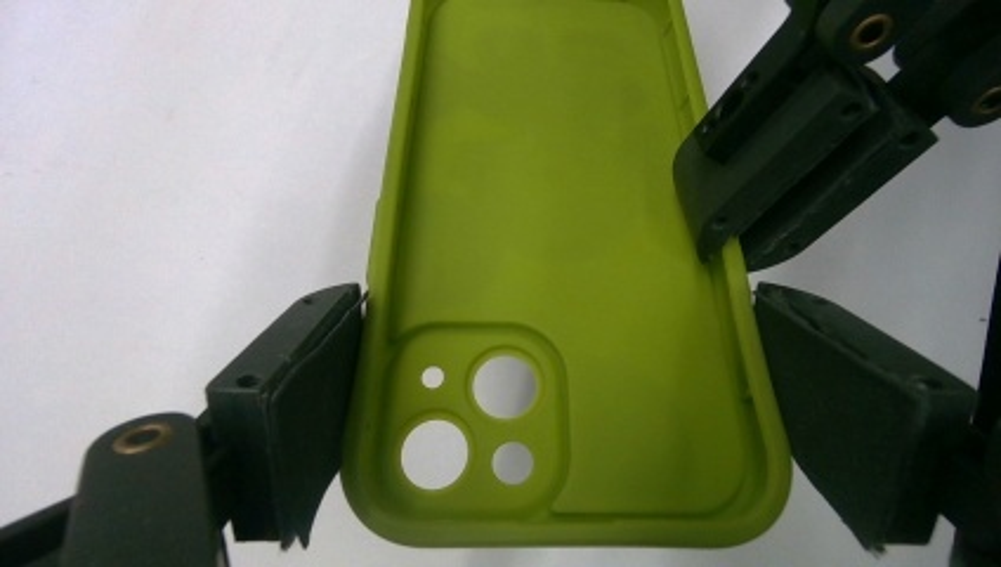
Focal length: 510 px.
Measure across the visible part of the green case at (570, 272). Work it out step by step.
Real span ≈ 7.2 cm
Endpoints: (369, 272), (744, 272)
Span in the image = 744 - 369 = 375 px
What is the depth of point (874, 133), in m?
0.087
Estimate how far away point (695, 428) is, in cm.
9.0
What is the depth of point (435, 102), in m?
0.145
